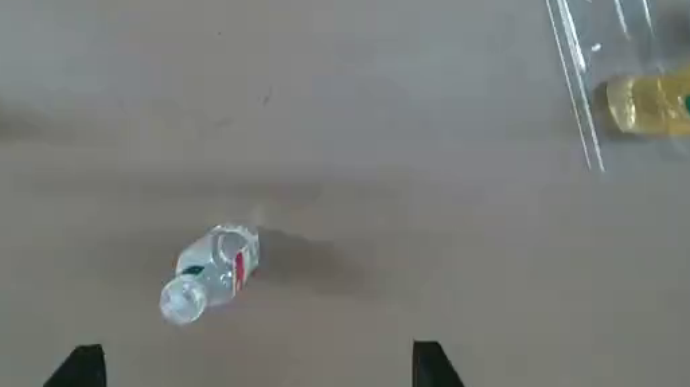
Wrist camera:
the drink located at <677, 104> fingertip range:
45 centimetres
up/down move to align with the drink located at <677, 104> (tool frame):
up by 7 centimetres
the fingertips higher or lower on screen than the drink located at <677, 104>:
lower
